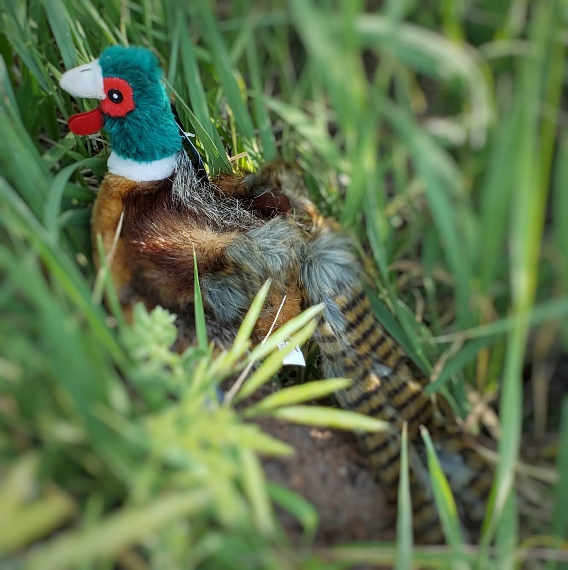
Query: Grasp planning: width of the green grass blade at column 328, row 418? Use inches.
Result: approx. 0.3 inches
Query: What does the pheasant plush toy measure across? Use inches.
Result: approx. 4.3 inches
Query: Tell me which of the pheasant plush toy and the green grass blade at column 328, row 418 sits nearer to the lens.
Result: the green grass blade
